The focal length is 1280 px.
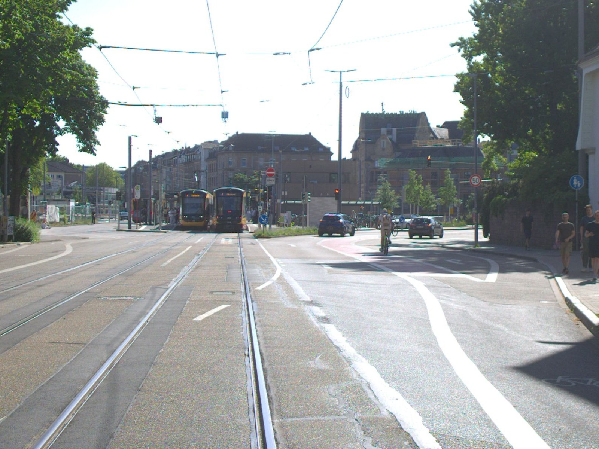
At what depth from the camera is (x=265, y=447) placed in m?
8.35

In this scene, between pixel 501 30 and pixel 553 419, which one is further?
pixel 501 30

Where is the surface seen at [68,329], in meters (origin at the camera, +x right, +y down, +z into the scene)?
(-2.91, 1.32, 16.19)

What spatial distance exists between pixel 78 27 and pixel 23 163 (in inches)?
607

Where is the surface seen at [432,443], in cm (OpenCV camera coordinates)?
(88, 144, 847)

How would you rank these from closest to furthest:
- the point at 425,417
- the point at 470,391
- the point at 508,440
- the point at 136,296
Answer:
the point at 508,440 < the point at 425,417 < the point at 470,391 < the point at 136,296

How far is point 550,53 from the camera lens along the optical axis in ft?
213

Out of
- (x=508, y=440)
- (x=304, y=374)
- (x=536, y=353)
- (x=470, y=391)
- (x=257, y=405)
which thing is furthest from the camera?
(x=536, y=353)

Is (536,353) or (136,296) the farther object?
(136,296)

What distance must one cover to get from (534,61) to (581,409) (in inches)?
2227

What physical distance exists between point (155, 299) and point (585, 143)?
44515 mm

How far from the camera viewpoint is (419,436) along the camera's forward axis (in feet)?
28.6

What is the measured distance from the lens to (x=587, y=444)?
870 cm

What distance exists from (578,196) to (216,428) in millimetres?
47684

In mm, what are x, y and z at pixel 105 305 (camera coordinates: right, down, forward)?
(-3078, 1272, 20340)

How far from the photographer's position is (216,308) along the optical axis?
19928mm

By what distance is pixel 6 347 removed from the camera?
14138 millimetres

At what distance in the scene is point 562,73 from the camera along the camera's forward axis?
6534cm

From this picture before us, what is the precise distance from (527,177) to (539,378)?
58430 millimetres

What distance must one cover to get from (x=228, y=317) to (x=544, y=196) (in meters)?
43.7

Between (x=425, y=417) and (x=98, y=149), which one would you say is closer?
(x=425, y=417)

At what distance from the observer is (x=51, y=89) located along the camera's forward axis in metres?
51.5

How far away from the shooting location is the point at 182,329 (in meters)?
16.5
